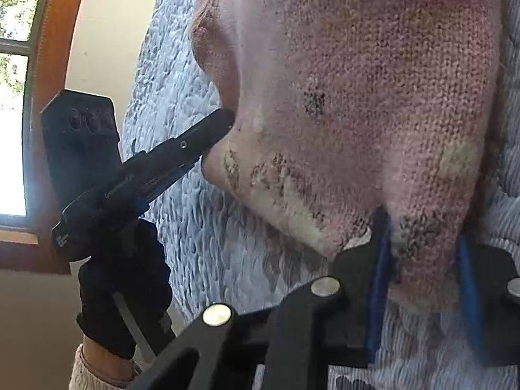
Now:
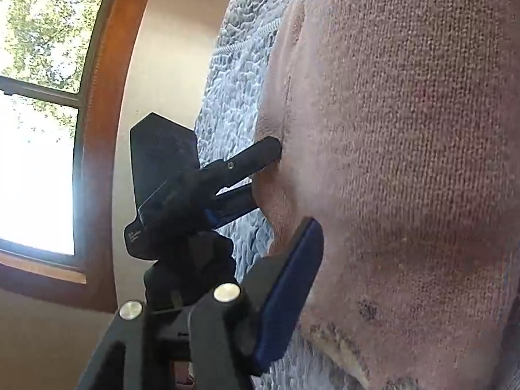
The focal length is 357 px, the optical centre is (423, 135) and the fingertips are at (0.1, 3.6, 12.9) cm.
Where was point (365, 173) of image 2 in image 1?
out of view
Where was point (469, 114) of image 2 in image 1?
out of view
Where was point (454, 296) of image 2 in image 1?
[423, 49]
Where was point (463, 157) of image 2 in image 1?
out of view
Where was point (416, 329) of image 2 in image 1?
[376, 108]
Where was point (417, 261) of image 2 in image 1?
[374, 1]
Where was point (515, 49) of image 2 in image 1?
out of view
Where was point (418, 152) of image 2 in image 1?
out of view
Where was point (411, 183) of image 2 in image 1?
out of view
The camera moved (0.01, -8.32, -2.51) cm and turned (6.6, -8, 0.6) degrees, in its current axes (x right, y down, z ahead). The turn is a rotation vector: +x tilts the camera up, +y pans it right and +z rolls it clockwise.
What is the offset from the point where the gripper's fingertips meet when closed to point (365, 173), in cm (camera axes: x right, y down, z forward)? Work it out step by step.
Match in image 1: out of view, so can't triangulate
Estimated depth ≈ 14.7 cm
Right of the camera = (x - centre x) × depth / focal length = (365 - 423) × 14.7 / 357 = -2.4 cm
Down from the camera = (y - centre y) × depth / focal length = (173 - 135) × 14.7 / 357 = 1.6 cm
From the fingertips = (right, down, depth) - fingertips = (-2.4, 1.6, 14.7) - (0.1, 3.6, 12.9) = (-2.5, -2.0, 1.8) cm
Would closing now pinch that exact spot? no
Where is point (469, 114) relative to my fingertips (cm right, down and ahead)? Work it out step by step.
Match in image 1: out of view, so can't triangulate
Estimated depth ≈ 13.9 cm
Right of the camera = (x - centre x) × depth / focal length = (469 - 423) × 13.9 / 357 = 1.8 cm
Down from the camera = (y - centre y) × depth / focal length = (114 - 135) × 13.9 / 357 = -0.8 cm
From the fingertips = (right, down, depth) - fingertips = (1.8, -0.8, 13.9) - (0.1, 3.6, 12.9) = (1.7, -4.4, 1.0) cm
Would closing now pinch that exact spot? no
